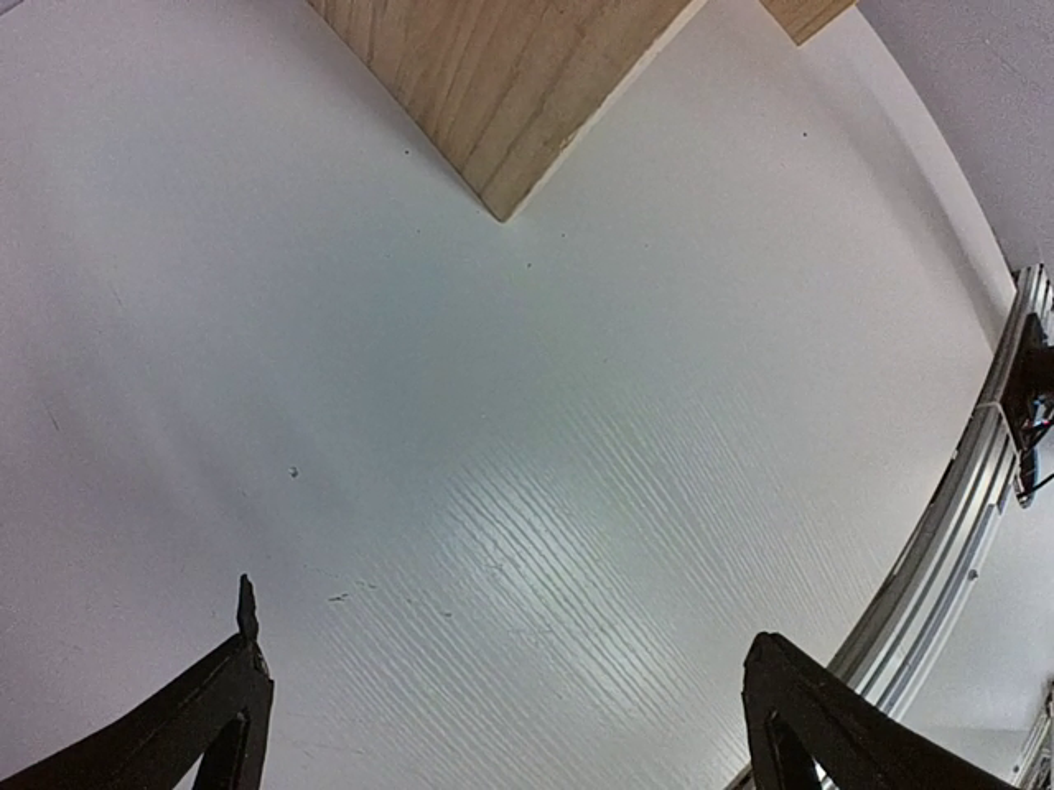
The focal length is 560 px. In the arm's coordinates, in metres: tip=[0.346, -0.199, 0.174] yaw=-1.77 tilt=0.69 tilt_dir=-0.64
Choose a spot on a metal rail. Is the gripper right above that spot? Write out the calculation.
Metal rail: pixel (891, 649)
Going straight down, the gripper lands at: (391, 557)
Offset right in the image ≈ 0.374 m
Offset up in the image ≈ -0.110 m
Image right, in the arm's axes = (cos(yaw), sin(yaw)) = (cos(-1.77), sin(-1.77)) = (-0.198, -0.980)
Image up, in the arm's axes = (-sin(yaw), cos(yaw)) = (0.980, -0.198)
Move = offset right × image right + offset up × image up = 0.374 × (-0.198, -0.980) + (-0.110) × (0.980, -0.198) = (-0.182, -0.345) m
New position = tip + move = (0.346, -0.199) + (-0.182, -0.345) = (0.164, -0.544) m
Distance to move = √((-0.182)² + (-0.345)²) = 0.390 m
Lined up (within 0.02 m)? 0.390 ≥ 0.02, so no
